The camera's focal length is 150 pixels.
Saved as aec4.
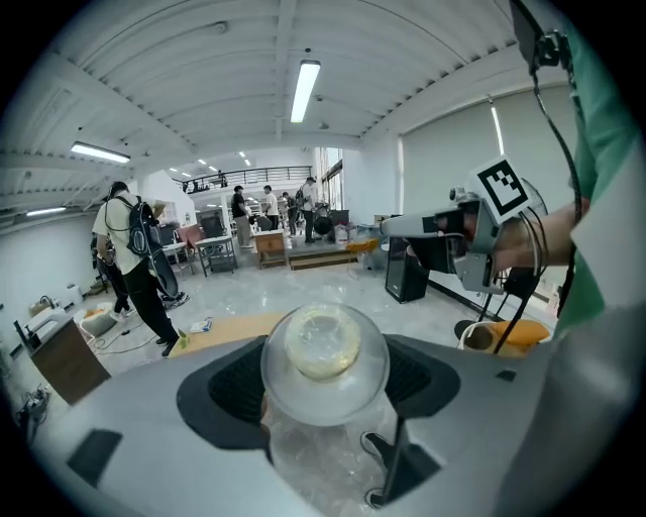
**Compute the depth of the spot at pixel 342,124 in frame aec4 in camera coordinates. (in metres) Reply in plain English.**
Somewhere near 2.69 meters.

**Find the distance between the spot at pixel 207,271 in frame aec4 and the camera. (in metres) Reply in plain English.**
It's about 3.42 meters away.

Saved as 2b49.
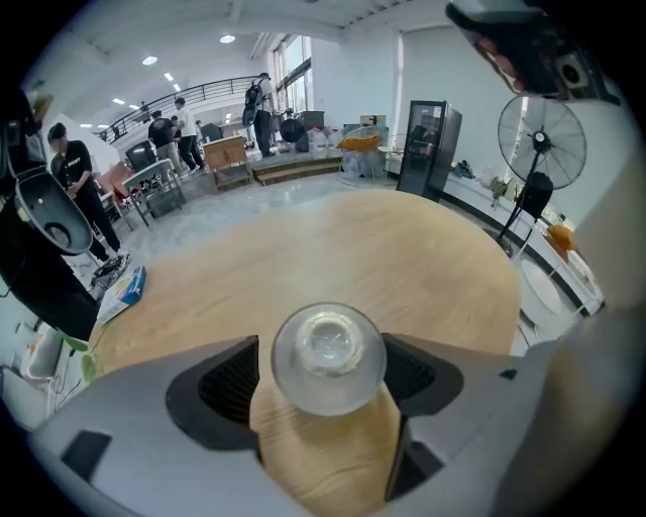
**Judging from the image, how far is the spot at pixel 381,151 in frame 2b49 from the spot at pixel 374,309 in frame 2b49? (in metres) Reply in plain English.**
approx 2.71 meters

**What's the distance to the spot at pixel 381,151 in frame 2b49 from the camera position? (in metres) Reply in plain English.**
Somewhere near 2.05 meters.

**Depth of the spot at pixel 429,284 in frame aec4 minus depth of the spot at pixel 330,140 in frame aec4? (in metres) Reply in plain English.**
-0.97 meters, approximately.

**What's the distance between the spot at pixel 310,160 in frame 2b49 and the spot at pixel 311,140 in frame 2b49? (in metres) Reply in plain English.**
0.61 meters or so.

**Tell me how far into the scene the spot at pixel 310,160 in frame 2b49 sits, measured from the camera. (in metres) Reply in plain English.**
I'd estimate 2.60 meters.

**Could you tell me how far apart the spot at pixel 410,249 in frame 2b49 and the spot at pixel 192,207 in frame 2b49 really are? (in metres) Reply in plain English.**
Just about 2.78 meters.

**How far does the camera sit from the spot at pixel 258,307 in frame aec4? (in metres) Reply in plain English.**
Estimated at 1.97 meters.

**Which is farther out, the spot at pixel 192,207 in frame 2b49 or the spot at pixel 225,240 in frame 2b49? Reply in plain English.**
I'd go with the spot at pixel 192,207 in frame 2b49.

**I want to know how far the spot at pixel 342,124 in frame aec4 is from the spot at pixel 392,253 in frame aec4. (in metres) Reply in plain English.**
The distance is about 3.00 meters.

